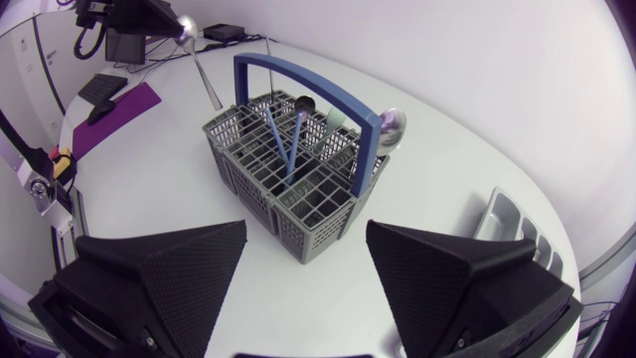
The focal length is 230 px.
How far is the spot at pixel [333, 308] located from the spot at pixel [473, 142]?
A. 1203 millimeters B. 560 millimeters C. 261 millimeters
B
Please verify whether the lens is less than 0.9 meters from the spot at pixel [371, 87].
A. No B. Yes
B
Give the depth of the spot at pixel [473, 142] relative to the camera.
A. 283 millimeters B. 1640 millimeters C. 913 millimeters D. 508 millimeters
D
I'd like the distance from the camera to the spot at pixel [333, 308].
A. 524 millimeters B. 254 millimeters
B
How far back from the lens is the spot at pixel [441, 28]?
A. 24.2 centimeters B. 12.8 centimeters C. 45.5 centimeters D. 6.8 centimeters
C
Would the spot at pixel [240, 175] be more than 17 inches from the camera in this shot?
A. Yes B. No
B
